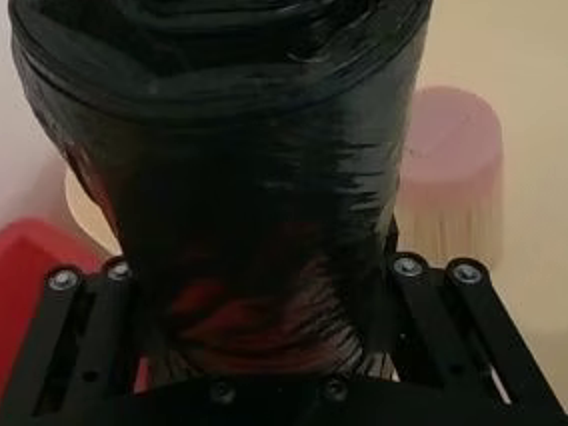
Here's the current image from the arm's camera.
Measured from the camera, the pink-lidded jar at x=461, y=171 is 0.293 m away.
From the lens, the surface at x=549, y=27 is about 0.453 m away.
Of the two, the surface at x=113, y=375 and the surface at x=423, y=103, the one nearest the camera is the surface at x=113, y=375.
